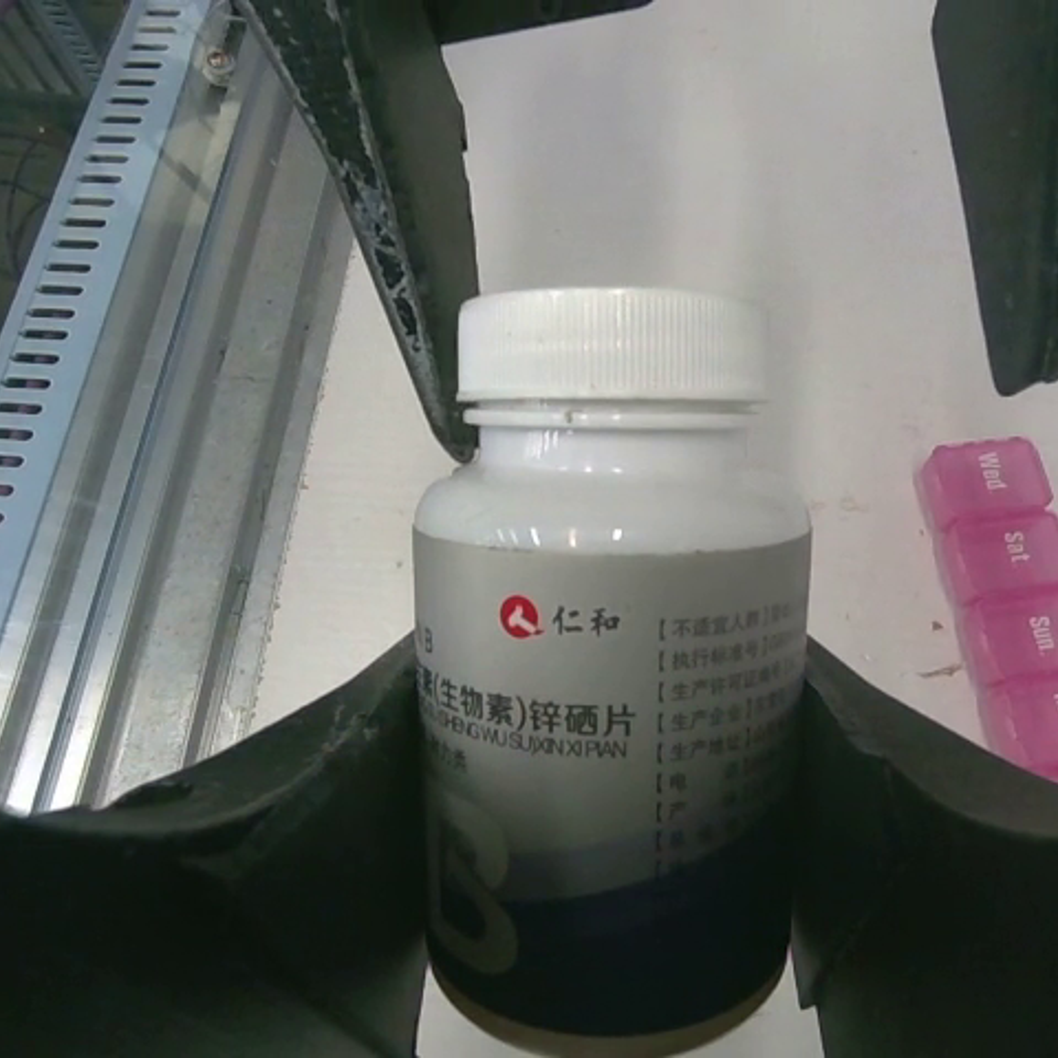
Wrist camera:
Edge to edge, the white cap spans 1.2 centimetres.
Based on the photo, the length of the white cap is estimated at 3.5 centimetres.
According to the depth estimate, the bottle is 8.9 centimetres from the camera.
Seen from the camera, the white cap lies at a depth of 9.1 centimetres.
